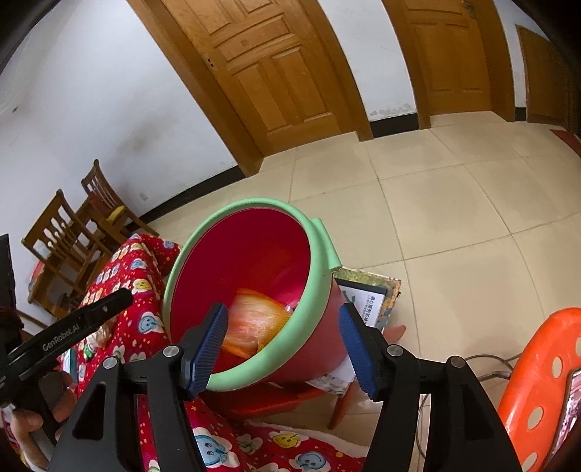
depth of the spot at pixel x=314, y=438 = 6.9 inches
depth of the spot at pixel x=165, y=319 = 10.6 inches
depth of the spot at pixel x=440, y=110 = 44.4 inches
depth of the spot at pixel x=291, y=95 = 52.0 inches
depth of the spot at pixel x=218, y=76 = 48.0 inches
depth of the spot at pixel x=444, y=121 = 43.2 inches
